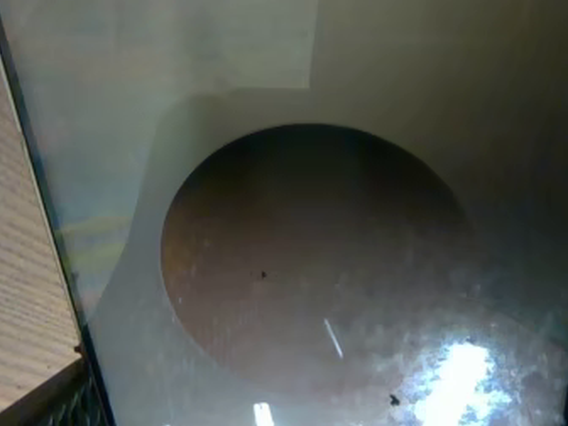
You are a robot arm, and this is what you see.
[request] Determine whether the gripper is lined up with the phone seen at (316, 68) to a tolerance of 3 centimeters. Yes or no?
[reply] No.
